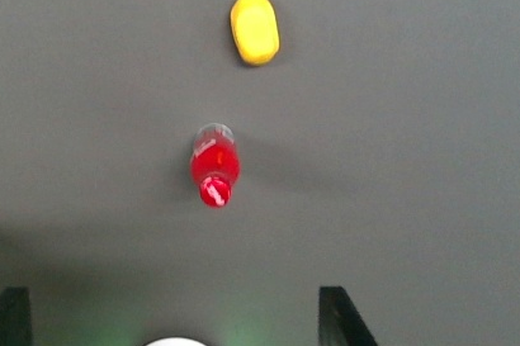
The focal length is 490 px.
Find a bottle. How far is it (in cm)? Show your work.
Location: (214, 160)
Endpoints: (190, 165), (239, 165)
Size in pixels = 239 − 190 = 49 px
Real size ≈ 4.9 cm
Depth = focal length × real size / size in pixels = 490 × 4.9 / 49 = 49.0 cm
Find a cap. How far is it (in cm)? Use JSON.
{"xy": [214, 190], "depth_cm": 43.4}
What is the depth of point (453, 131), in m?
0.615
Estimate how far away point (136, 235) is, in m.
0.645
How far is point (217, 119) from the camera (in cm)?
61.3
